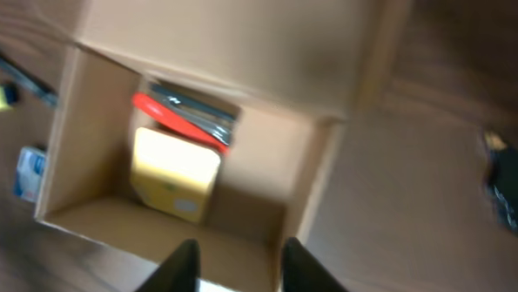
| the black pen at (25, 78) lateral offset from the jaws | Left: 9 inches |
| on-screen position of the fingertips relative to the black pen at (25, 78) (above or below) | Below |
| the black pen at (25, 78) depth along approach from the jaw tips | 9 inches |
